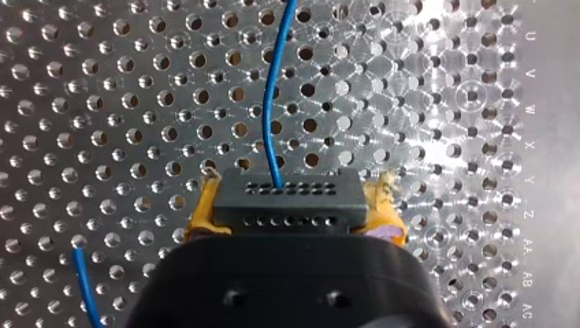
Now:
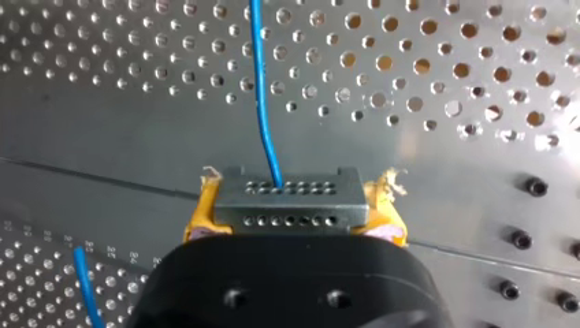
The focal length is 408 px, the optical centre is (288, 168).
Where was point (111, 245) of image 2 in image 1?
out of view
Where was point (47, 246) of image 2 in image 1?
out of view
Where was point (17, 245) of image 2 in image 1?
out of view
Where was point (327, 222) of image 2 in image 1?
moved
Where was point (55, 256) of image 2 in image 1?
out of view
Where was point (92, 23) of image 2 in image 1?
out of view
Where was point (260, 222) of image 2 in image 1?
moved
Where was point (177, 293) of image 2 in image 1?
on the gripper
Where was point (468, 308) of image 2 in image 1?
out of view
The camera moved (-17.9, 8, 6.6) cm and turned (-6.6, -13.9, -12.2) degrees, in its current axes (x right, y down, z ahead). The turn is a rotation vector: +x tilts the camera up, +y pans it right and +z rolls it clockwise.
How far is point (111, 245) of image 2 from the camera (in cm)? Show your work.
Match in image 1: out of view, so can't triangulate
Depth by eye: about 30.9 cm
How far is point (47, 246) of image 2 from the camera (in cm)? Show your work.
Match in image 1: out of view, so can't triangulate
Depth by eye: about 32.8 cm
